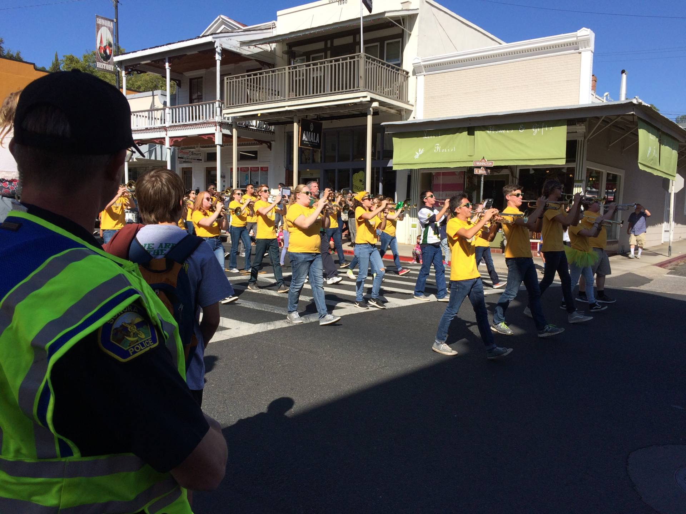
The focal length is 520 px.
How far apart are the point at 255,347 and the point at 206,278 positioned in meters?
3.59

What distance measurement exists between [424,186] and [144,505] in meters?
18.3

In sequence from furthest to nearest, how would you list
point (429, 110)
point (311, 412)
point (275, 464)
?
point (429, 110)
point (311, 412)
point (275, 464)

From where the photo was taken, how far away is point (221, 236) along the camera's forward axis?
996cm

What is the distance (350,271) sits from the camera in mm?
12016

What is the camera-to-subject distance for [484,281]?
11.7 metres

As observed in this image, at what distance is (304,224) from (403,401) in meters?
3.22

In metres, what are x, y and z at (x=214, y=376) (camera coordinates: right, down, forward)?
(-1.30, 1.21, 5.24)

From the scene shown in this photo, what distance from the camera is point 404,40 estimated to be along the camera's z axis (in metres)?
18.7

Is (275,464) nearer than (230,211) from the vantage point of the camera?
Yes

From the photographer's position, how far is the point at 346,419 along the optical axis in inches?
168

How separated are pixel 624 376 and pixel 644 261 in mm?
13018

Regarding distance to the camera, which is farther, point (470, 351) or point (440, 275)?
point (440, 275)

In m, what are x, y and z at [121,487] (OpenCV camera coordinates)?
(-0.45, 0.47, 1.06)

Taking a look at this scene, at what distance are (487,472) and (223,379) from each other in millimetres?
2742

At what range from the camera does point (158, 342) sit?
104cm

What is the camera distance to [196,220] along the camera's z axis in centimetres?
919

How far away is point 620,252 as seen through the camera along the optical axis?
18438mm

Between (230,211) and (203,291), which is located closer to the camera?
(203,291)

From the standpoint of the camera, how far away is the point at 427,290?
34.4ft

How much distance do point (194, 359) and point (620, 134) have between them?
18.3 metres

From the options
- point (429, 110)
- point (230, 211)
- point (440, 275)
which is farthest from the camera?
point (429, 110)

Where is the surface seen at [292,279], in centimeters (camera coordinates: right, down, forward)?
(-73, 33, 751)
